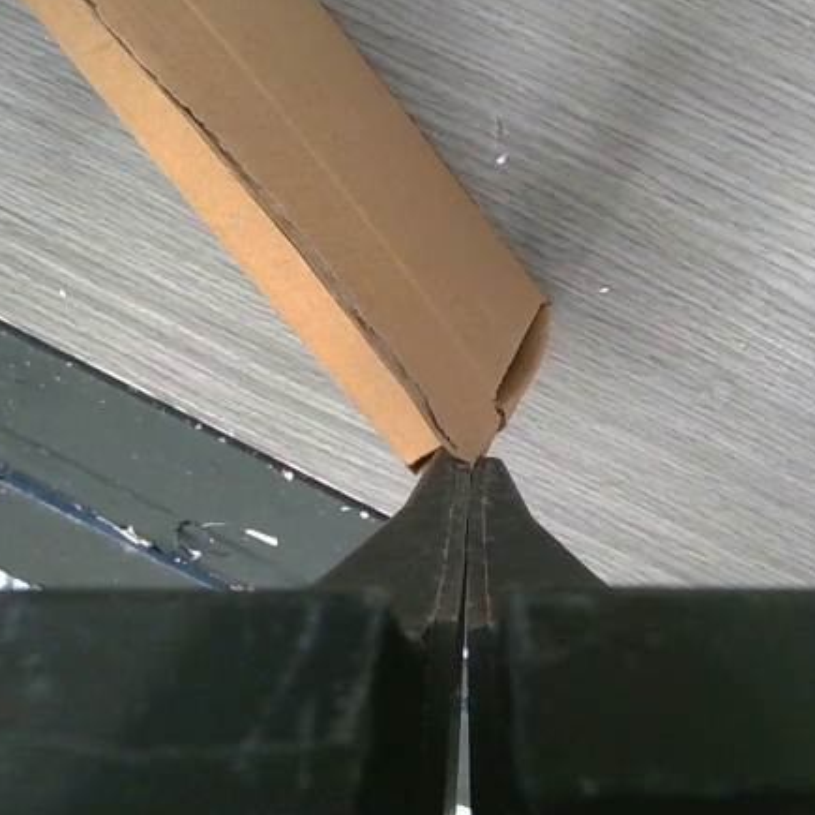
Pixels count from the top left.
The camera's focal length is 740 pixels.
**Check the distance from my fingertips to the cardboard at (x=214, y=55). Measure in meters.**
0.10 m

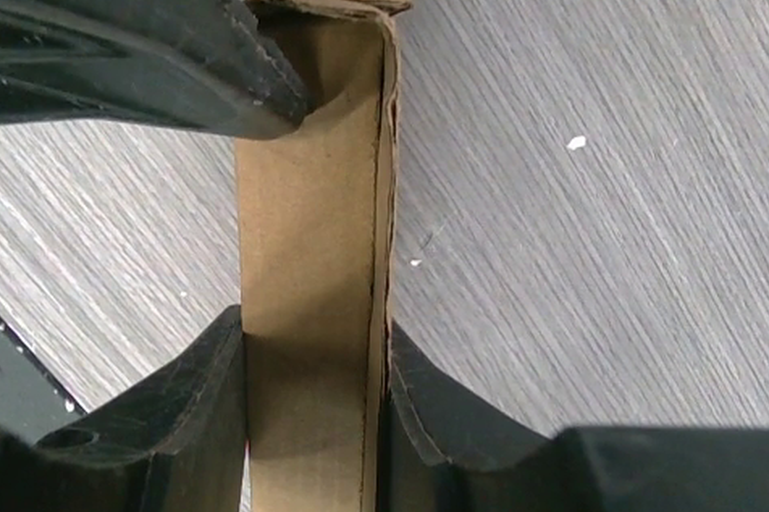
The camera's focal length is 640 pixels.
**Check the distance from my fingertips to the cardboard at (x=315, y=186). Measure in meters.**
0.05 m

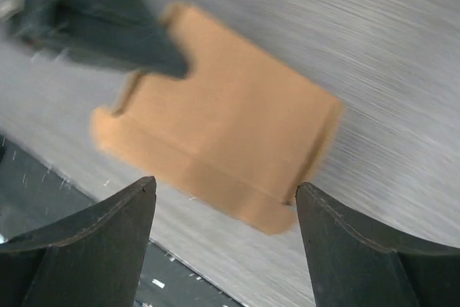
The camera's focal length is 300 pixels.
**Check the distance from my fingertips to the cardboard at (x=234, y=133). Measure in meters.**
0.06 m

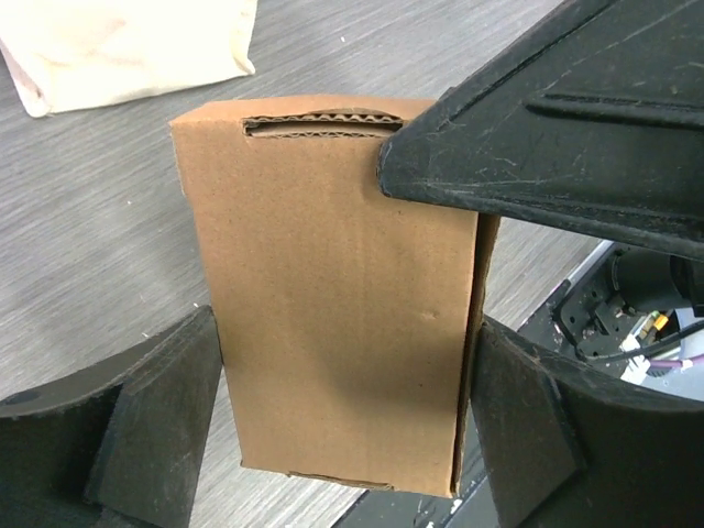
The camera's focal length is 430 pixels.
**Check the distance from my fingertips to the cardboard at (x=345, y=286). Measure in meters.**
0.03 m

